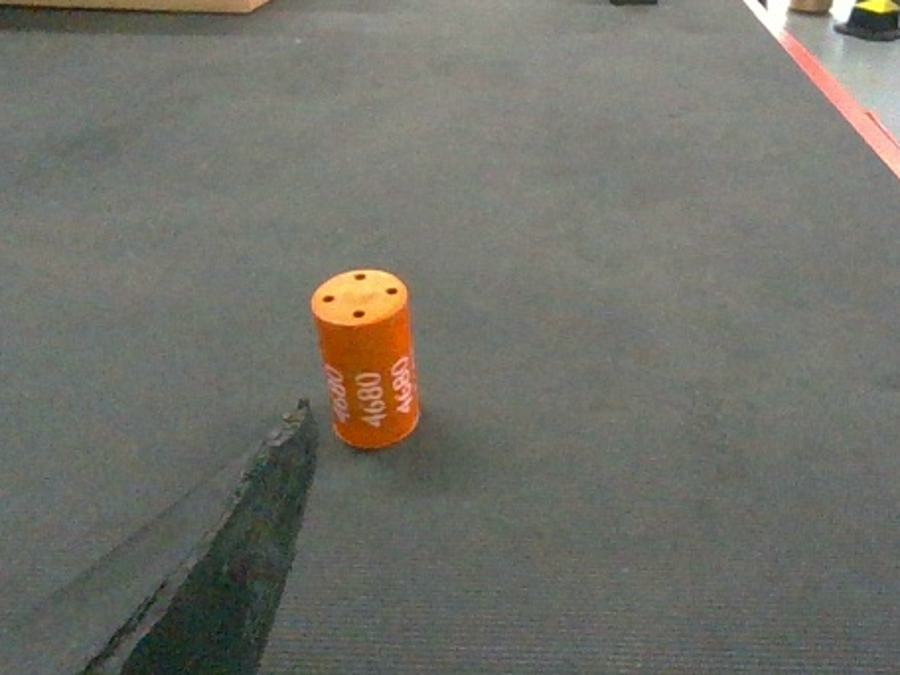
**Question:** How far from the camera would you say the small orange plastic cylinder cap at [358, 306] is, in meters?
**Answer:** 0.367

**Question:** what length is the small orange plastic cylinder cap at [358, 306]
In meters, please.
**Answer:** 0.090

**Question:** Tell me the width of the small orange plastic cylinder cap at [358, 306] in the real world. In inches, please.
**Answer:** 1.6

